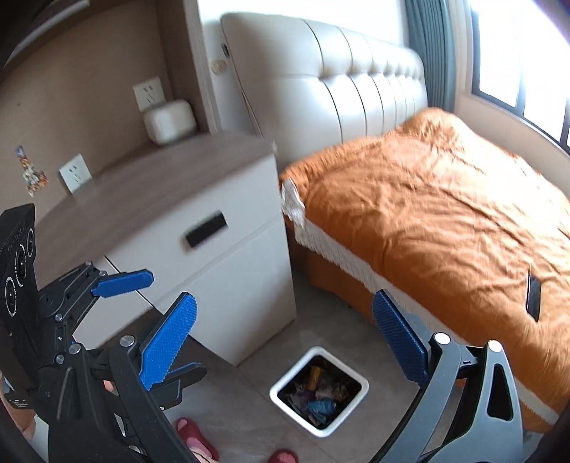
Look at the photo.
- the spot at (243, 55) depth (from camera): 48 centimeters
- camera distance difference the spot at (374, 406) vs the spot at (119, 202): 31 centimeters
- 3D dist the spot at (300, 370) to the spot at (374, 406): 42 centimeters
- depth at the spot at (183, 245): 33 centimeters
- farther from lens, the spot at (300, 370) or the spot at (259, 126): the spot at (259, 126)
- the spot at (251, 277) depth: 50 centimeters
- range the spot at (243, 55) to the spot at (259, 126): 25 centimeters
